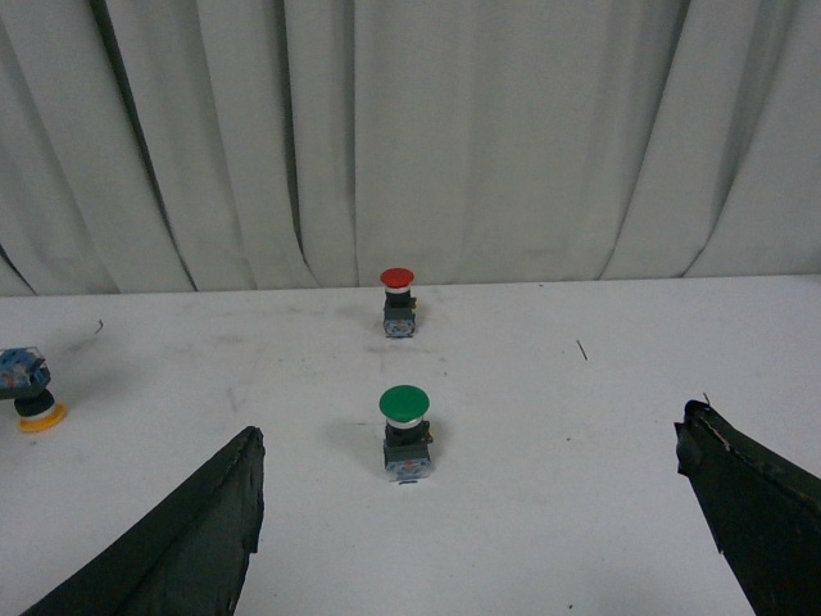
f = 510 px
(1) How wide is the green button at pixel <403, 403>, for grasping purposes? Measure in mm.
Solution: Approx. 38 millimeters.
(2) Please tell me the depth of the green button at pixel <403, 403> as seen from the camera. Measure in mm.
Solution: Approx. 392 millimeters.
